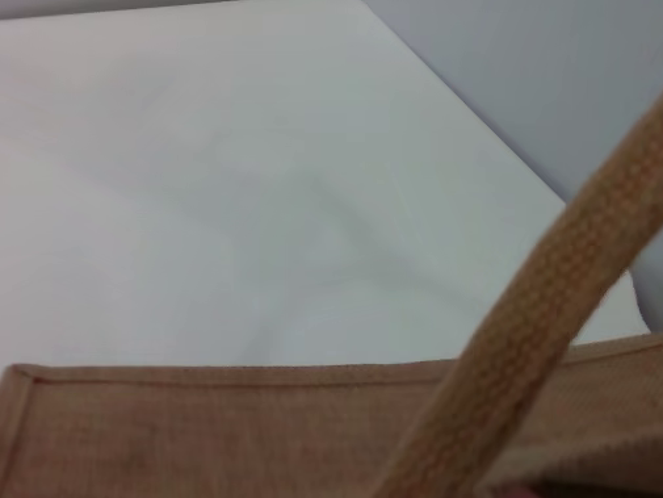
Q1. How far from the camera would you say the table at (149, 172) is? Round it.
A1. The picture puts the table at (149, 172) at a depth of 50 centimetres.

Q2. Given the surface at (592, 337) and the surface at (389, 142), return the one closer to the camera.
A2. Looking at the surface at (592, 337) and the surface at (389, 142), the camera sits closer to the surface at (592, 337).

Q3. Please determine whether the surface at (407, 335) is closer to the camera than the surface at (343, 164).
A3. Yes.

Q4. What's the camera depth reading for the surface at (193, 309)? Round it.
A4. The range from the camera to the surface at (193, 309) is 41 centimetres.

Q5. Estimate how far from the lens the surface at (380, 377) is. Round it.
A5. Measured from the camera, the surface at (380, 377) is 38 centimetres away.

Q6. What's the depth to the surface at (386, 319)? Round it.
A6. From the look of it, the surface at (386, 319) is 42 centimetres from the camera.

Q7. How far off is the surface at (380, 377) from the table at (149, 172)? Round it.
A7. The distance separating the table at (149, 172) and the surface at (380, 377) is roughly 21 centimetres.

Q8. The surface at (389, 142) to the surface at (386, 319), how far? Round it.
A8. The estimated distance from the surface at (386, 319) to the surface at (389, 142) is 18 centimetres.

